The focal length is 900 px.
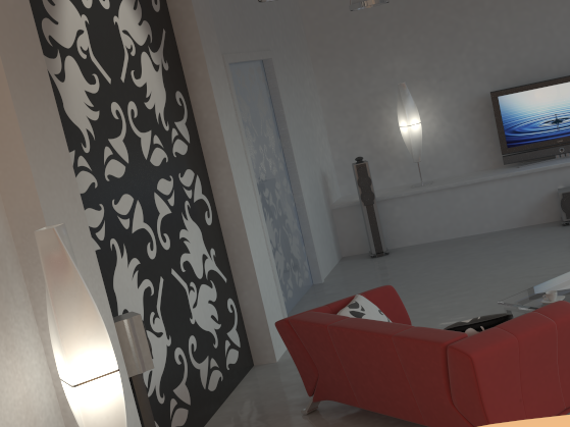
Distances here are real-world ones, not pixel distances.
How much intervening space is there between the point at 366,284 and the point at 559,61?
3.62 m

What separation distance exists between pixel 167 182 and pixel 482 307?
2923mm

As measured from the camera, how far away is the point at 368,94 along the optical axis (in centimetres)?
1108

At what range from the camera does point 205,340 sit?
6594 millimetres

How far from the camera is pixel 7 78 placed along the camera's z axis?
173 inches

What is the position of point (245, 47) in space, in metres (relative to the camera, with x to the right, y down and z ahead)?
(-0.38, -1.60, 8.72)

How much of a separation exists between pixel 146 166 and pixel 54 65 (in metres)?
1.13

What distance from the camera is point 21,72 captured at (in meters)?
4.53

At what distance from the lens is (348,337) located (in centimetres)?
526

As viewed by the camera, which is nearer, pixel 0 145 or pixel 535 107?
pixel 0 145

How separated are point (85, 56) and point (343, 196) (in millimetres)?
6159

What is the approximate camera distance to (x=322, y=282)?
9.83 meters

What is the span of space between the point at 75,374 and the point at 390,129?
7.49 metres

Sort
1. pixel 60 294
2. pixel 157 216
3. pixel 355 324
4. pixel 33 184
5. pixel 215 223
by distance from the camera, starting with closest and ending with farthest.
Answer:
1. pixel 60 294
2. pixel 33 184
3. pixel 355 324
4. pixel 157 216
5. pixel 215 223

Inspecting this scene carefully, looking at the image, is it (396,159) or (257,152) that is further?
(396,159)

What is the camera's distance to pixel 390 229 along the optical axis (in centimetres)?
1073

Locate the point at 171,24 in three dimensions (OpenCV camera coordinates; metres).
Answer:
(-0.87, -1.46, 7.05)

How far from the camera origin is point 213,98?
23.2 feet

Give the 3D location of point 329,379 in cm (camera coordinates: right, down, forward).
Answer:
(28, 104, 566)

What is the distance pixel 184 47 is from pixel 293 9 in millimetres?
3962

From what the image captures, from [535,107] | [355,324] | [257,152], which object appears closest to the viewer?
[355,324]

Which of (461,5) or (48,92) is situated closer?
(48,92)

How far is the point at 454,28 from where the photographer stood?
10.7 metres
